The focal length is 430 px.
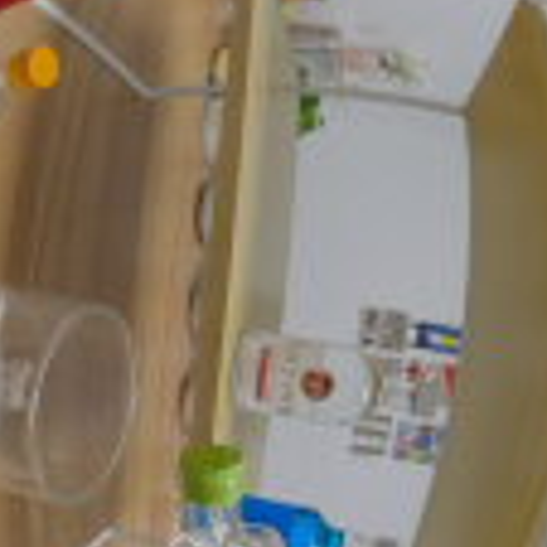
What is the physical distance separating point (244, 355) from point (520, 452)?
15.7cm

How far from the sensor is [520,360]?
0.212m

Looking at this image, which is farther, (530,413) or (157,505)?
(157,505)

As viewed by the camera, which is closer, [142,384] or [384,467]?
[142,384]

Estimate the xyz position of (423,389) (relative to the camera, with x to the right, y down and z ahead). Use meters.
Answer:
(0.072, 0.051, 0.186)

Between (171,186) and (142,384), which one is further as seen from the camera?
(171,186)

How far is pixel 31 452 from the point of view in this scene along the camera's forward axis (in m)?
0.083

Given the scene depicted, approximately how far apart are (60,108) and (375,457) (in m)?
2.031

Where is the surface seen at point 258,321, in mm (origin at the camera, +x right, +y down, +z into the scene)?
(-8, 28, 242)

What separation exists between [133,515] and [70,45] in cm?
51.6

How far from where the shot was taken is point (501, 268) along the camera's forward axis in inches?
10.35

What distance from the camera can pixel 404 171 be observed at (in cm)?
200.9

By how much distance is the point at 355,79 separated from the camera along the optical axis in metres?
1.473

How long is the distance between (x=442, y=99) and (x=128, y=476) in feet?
6.022

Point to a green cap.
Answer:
[210, 471]

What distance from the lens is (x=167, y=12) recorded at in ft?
1.411

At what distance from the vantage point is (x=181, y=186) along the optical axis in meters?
0.529

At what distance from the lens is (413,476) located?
186.6cm
